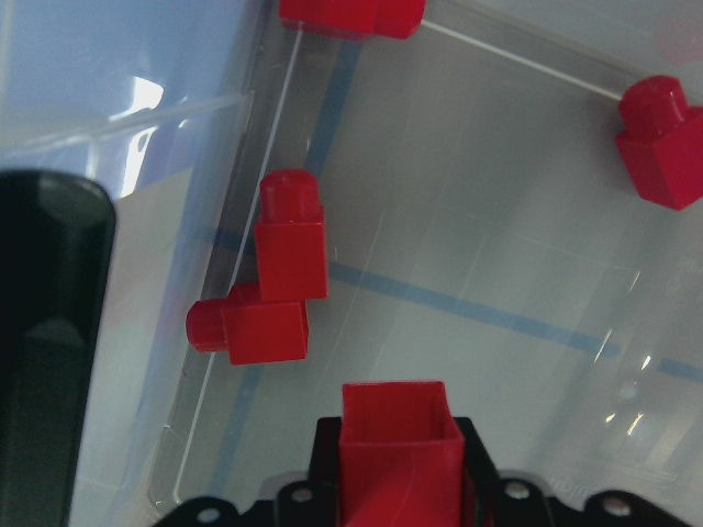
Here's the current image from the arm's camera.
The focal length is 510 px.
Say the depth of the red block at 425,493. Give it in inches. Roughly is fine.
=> 5 in
